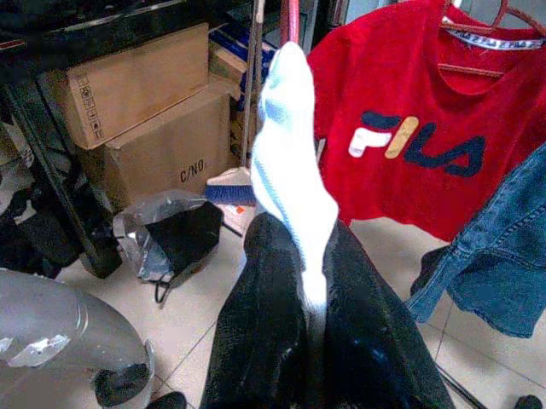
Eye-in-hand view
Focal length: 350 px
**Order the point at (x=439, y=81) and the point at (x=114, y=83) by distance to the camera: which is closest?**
The point at (x=439, y=81)

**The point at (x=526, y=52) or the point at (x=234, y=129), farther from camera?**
The point at (x=234, y=129)

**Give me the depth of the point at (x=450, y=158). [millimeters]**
580 mm

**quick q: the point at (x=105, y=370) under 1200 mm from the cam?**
Yes

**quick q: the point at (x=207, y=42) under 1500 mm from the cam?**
Yes

